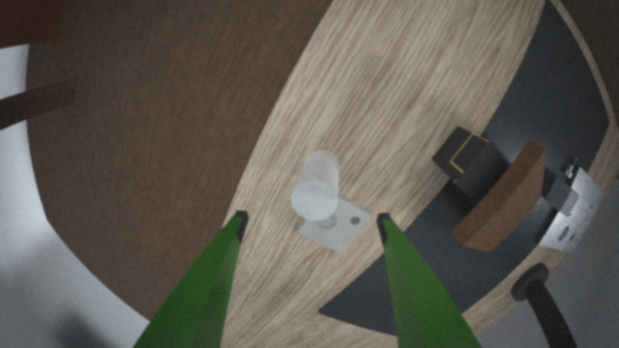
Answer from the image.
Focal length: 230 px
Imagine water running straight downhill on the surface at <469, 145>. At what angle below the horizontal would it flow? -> approximately 90°
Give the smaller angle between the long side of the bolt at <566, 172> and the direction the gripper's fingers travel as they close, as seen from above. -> approximately 73°
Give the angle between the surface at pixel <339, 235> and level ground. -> approximately 0°
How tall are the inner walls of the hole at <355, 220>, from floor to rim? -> approximately 0.8cm
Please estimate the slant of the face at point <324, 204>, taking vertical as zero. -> approximately 90°
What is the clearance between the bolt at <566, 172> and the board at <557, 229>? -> approximately 1.6cm
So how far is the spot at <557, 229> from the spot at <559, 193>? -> approximately 9.2cm
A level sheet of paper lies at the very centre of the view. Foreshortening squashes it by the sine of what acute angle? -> approximately 65°
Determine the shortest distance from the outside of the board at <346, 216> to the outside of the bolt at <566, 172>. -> approximately 29.8cm
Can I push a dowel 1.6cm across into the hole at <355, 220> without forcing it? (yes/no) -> no
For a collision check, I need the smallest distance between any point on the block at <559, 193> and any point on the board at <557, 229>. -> approximately 0.6cm
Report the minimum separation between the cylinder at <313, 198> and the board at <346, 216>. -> approximately 0.6cm
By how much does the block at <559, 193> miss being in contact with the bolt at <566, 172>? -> approximately 1.1cm
